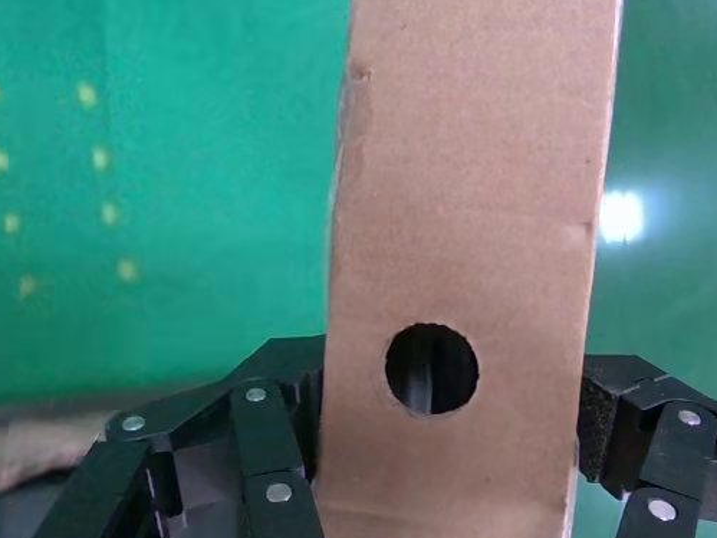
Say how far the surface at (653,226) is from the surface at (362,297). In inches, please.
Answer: 26 inches.
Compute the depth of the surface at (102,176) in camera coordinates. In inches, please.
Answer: 21 inches.
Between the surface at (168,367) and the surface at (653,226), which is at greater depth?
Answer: The surface at (653,226).
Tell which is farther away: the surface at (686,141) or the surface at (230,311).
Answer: The surface at (686,141).
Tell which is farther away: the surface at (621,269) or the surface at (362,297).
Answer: The surface at (621,269).
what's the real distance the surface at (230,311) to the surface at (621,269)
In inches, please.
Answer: 17 inches.
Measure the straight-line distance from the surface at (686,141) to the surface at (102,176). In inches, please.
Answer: 25 inches.
